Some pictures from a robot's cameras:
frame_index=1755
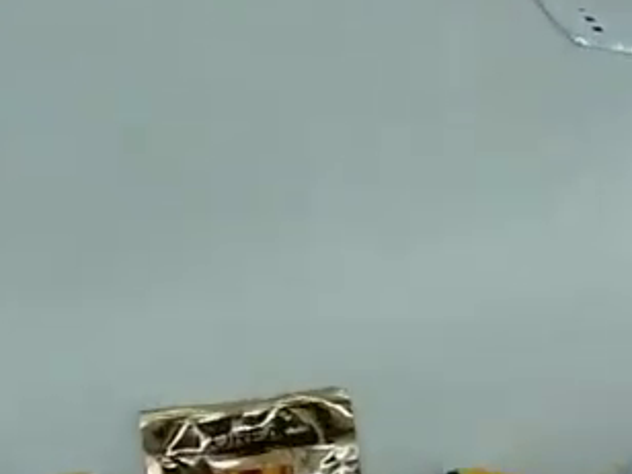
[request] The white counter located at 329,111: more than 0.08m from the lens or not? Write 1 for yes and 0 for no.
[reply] 1
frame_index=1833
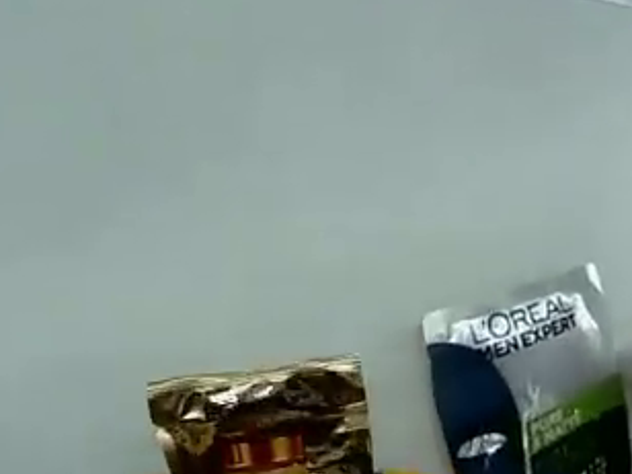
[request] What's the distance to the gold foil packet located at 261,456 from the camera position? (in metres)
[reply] 0.102
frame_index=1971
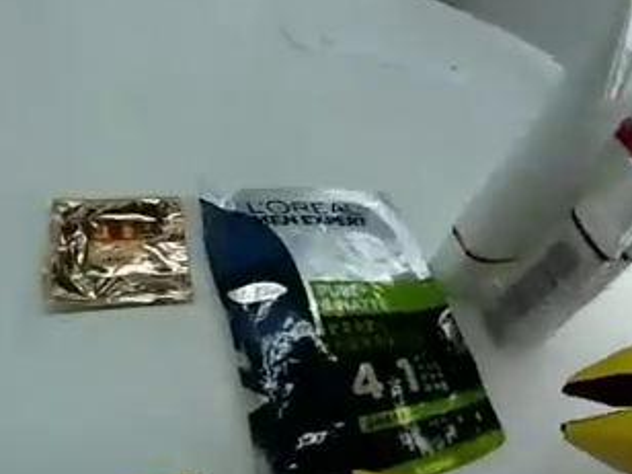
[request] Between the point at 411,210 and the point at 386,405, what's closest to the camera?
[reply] point at 386,405
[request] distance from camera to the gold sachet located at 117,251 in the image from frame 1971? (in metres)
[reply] 0.173
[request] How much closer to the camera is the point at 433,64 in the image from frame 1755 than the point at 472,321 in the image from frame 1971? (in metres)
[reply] 0.033
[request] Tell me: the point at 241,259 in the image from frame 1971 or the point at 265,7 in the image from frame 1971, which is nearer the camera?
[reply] point at 241,259 in the image from frame 1971
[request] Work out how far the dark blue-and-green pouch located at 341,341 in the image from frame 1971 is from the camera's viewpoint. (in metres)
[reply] 0.176
